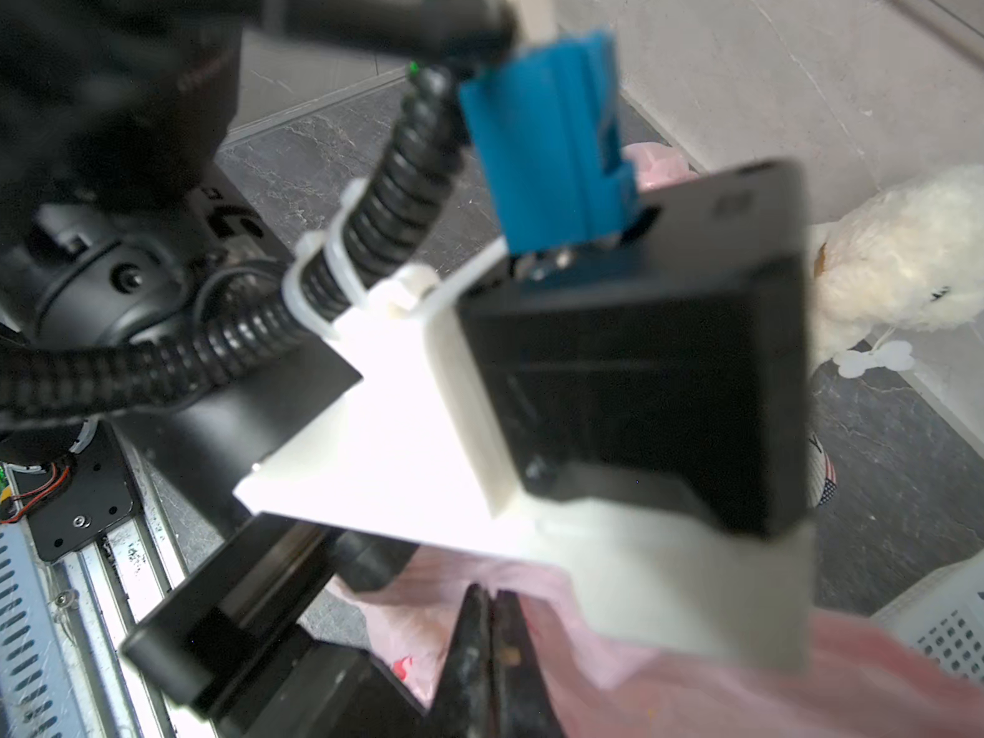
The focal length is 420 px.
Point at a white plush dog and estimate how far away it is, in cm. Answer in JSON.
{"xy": [908, 261], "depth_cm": 29.0}
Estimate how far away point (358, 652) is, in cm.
7.9
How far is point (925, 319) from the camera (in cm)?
31.1
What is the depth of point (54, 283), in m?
0.084
